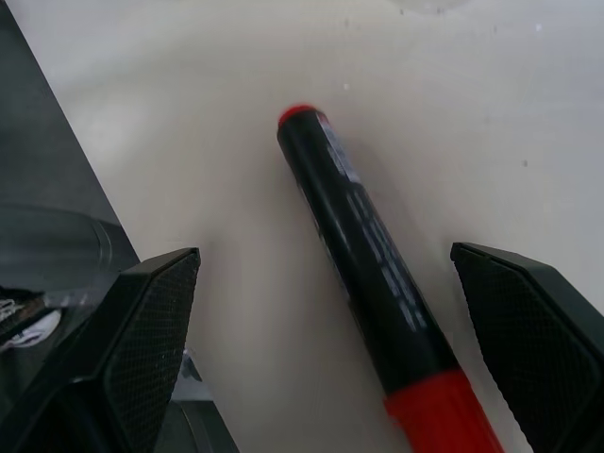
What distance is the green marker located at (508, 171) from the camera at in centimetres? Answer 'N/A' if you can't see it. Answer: N/A
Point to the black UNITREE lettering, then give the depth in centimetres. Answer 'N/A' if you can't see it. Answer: N/A
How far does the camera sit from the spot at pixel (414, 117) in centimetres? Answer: 13.7
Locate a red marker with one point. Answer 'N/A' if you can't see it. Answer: (378, 284)
